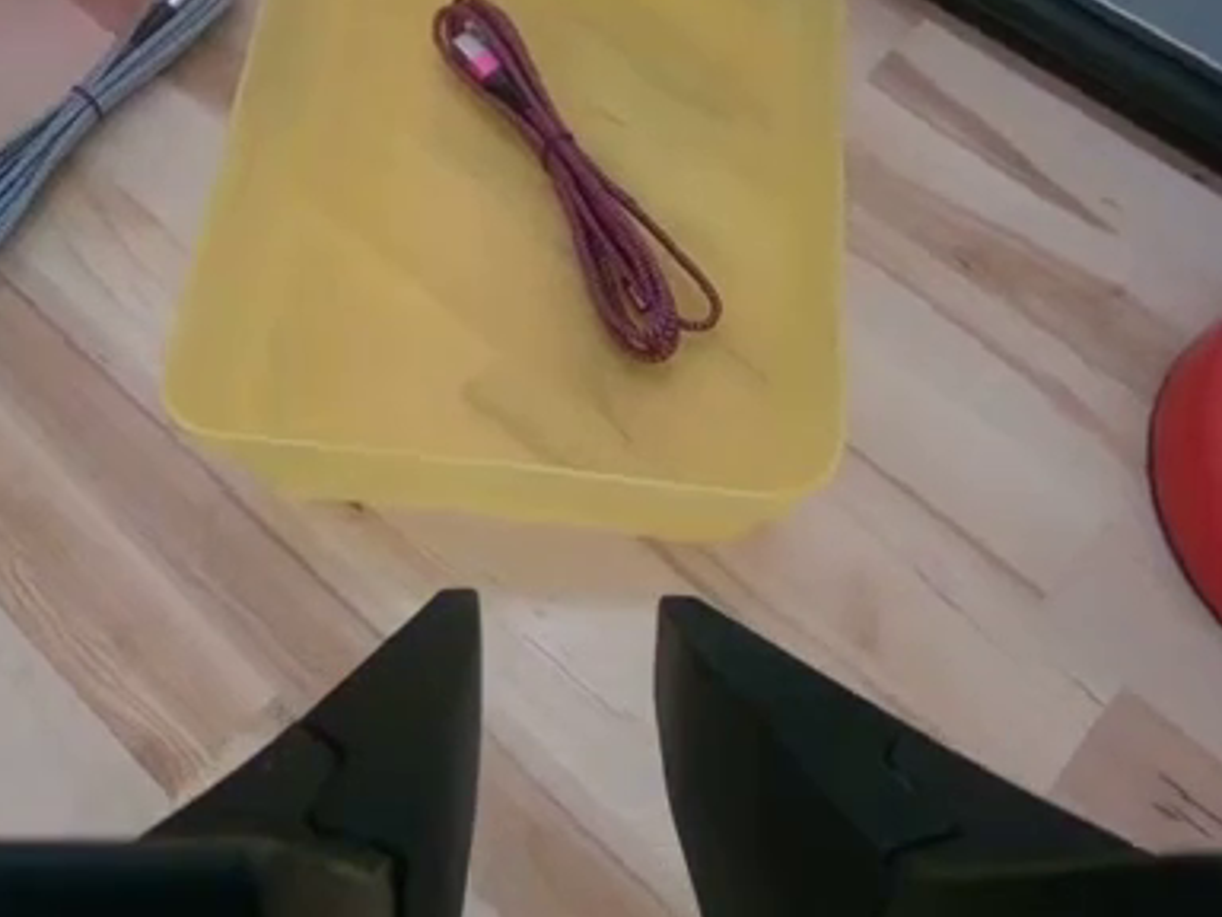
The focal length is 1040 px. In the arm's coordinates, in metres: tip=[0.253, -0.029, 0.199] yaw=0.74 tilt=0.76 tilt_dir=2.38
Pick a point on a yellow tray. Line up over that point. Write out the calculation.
Yellow tray: pixel (396, 367)
Where the gripper would land: (557, 805)
Gap right in the picture ~ -0.052 m
Gap up in the picture ~ 0.142 m
Picture right, in the arm's axes = (cos(yaw), sin(yaw)) = (cos(0.74), sin(0.74)) = (0.738, 0.674)
Picture up, in the arm's axes = (-sin(yaw), cos(yaw)) = (-0.674, 0.738)
Move = gap right * picture right + gap up * picture up = -0.052 * (0.738, 0.674) + 0.142 * (-0.674, 0.738) = (-0.134, 0.070) m
Goal = tip + move = (0.253, -0.029) + (-0.134, 0.070) = (0.119, 0.041) m
Length of the move = sqrt((-0.134)**2 + 0.070**2) = 0.151 m
Already lined up (within 0.02 m)? 0.151 >= 0.02, so no
